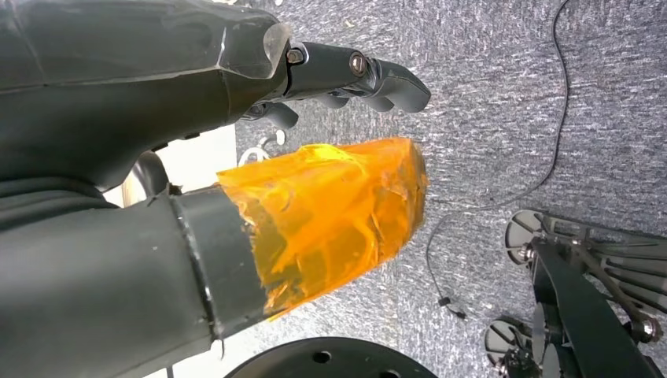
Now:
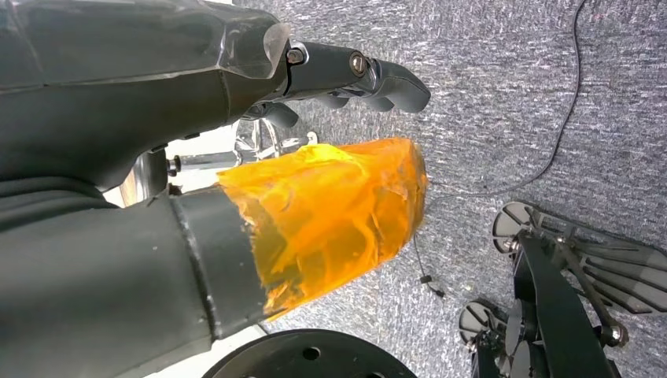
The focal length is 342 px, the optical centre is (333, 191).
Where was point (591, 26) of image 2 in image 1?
[569, 33]
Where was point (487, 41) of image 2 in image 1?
[473, 59]
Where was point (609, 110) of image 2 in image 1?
[602, 109]
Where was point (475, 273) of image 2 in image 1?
[494, 289]
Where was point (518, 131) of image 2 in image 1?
[516, 140]
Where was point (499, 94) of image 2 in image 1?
[492, 107]
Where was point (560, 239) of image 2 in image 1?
[575, 242]
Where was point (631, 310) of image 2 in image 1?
[663, 310]
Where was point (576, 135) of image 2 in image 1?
[574, 136]
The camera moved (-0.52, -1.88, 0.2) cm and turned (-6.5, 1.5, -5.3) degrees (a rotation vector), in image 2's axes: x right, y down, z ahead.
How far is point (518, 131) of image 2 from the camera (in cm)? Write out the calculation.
Same point in image 1: (516, 140)
Lens distortion: small
With the camera's turn undone = (516, 140) rotated by (6.5, -1.5, 5.3) degrees = (514, 118)
Parallax in y = 118 - 131 = -13 px
Pixels from centre = 118 - 191 = -73 px
Depth = (focal length * move down - pixels from centre * move ahead) / parallax = (342 * (-1.88) - (-73) * 0.2) / (-13) = (-642.96 - (-14.6)) / (-13) = -628.36 / (-13) = 48.3 cm
